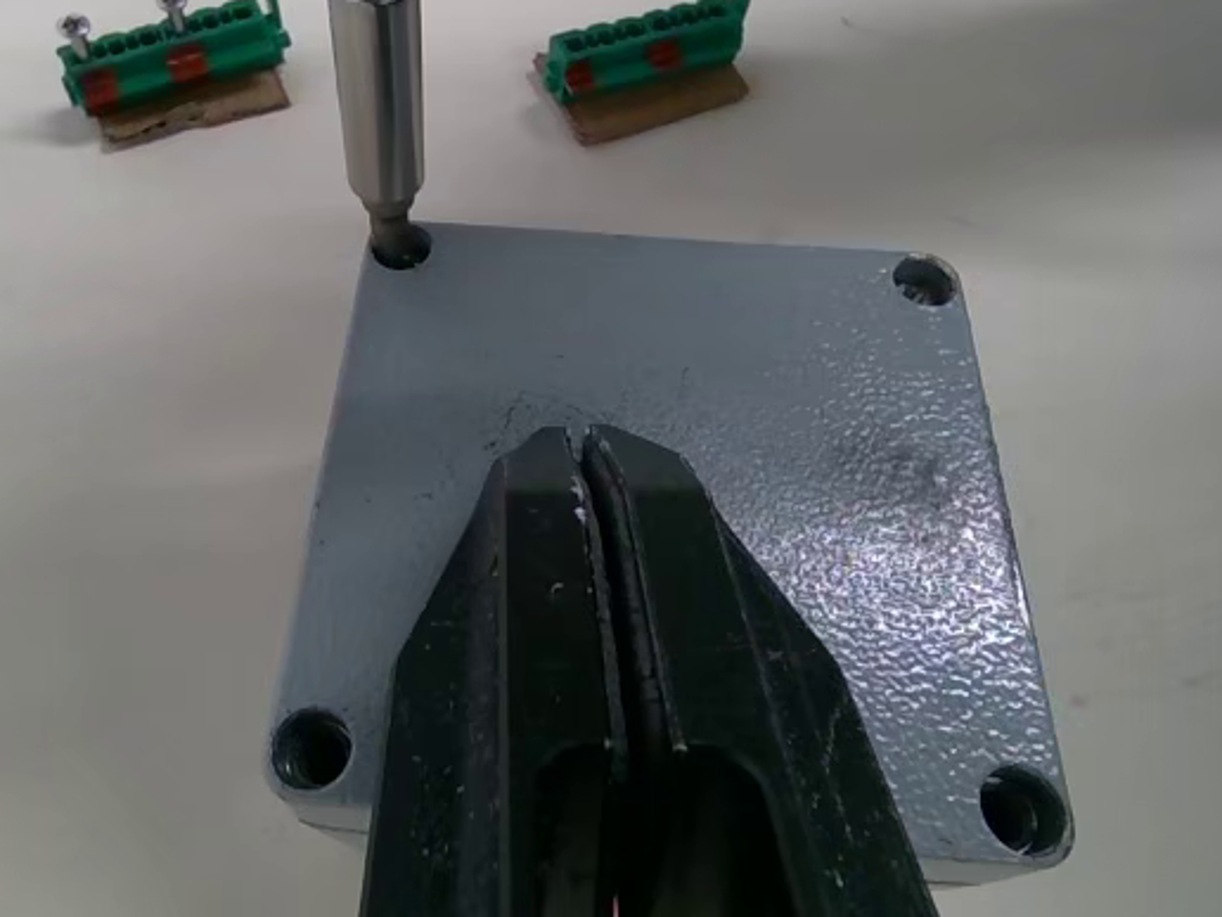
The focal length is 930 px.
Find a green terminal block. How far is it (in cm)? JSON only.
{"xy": [626, 53], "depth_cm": 20.5}
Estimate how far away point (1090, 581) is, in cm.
15.7
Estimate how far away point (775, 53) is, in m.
0.23
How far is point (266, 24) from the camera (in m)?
0.20
